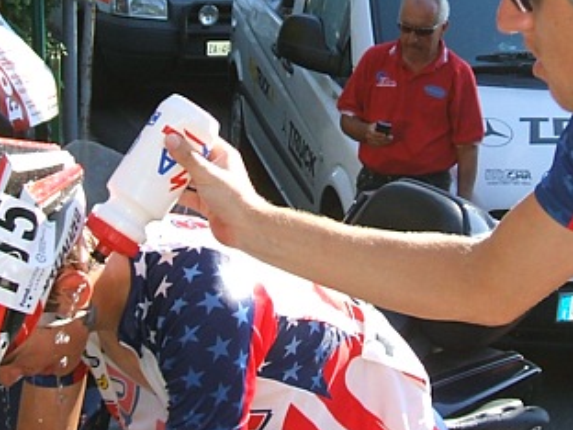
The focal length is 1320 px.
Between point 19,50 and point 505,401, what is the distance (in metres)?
2.84

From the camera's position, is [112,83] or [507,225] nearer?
[507,225]

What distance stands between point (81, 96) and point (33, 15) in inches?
62.7

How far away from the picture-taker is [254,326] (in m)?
2.45

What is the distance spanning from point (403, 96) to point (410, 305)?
13.7 ft

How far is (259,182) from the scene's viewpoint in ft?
31.9

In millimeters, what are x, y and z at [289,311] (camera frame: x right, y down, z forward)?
(6, 191, 2609)

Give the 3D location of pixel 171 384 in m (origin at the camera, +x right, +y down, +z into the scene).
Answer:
(-0.20, 0.30, 2.35)

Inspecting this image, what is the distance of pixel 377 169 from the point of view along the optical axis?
21.5 ft

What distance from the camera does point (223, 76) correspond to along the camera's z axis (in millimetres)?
12879

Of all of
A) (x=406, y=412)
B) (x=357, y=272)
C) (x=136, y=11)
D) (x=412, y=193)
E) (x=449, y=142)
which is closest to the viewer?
(x=357, y=272)

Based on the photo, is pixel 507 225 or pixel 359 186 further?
pixel 359 186

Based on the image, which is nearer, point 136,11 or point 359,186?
point 359,186

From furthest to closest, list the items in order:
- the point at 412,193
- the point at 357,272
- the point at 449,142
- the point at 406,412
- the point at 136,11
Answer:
the point at 136,11 > the point at 449,142 > the point at 412,193 > the point at 406,412 > the point at 357,272

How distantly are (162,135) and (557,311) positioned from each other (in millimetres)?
4157

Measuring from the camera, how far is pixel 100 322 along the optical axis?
253 cm

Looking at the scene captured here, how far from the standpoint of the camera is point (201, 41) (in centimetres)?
1231

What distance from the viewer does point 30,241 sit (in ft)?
7.55

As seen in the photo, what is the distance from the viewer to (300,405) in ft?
8.69

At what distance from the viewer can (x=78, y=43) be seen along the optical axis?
8.32 m

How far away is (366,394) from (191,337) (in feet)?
1.75

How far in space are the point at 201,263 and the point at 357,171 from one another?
173 inches

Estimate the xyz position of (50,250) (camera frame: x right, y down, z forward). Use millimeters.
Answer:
(-414, 63, 2336)
